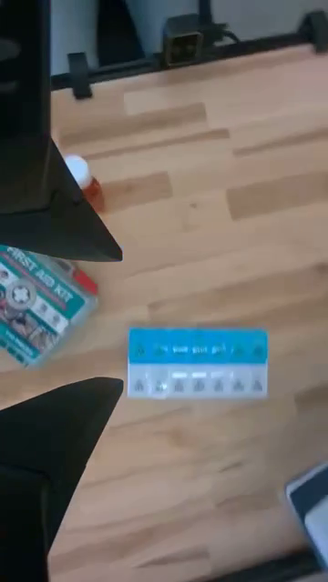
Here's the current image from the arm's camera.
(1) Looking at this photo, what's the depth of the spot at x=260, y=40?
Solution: 428 millimetres
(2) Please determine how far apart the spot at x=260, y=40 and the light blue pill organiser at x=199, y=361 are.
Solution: 470 millimetres
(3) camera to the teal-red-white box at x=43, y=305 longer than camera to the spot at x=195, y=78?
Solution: nope
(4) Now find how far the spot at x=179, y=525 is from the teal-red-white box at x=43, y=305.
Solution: 363 millimetres
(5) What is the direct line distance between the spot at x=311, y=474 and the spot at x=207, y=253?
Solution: 356 millimetres
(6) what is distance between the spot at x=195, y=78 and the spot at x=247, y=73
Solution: 78 millimetres
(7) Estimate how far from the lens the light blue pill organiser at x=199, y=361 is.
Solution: 387 millimetres
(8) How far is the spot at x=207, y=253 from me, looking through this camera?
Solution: 422 millimetres
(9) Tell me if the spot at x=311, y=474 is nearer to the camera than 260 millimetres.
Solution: nope
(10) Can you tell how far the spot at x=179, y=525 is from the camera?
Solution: 417 millimetres
